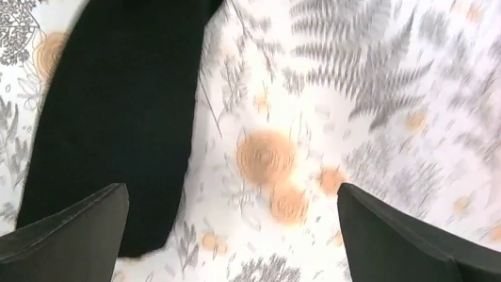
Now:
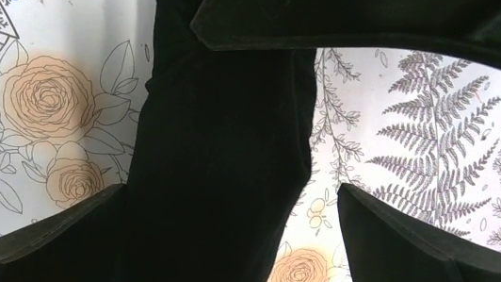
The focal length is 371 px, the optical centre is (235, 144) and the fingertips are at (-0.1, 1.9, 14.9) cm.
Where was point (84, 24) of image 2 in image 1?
[71, 10]
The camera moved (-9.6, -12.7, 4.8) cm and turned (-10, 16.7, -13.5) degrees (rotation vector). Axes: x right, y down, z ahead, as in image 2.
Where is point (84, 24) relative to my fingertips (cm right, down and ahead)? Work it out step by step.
Match in image 1: (71, 10)
Lens distortion: small
Corrected for the turn = (71, 10) rotated by (10, -16.7, 13.5) degrees = (-49, -168)
Parallax in y = -168 − 24 = -192 px
Pixels from centre = -168 − 144 = -312 px
Depth = (focal length × move down − pixels from centre × move ahead) ÷ parallax = (371 × (-12.7) − (-312) × 4.8) ÷ (-192) = (-4711.7 − (-1497.6)) ÷ (-192) = -3214.1 ÷ (-192) = 16.7 cm
Right of the camera = (x − centre x) × depth ÷ focal length = (84 − 235) × 16.7 ÷ 371 = -6.8 cm
Down from the camera = (y − centre y) × depth ÷ focal length = (24 − 144) × 16.7 ÷ 371 = -5.4 cm
From the fingertips = (right, down, depth) − fingertips = (-6.8, -5.4, 16.7) − (-0.1, 1.9, 14.9) = (-6.7, -7.3, 1.8) cm
If I closed now, would that point be between the fingertips? no
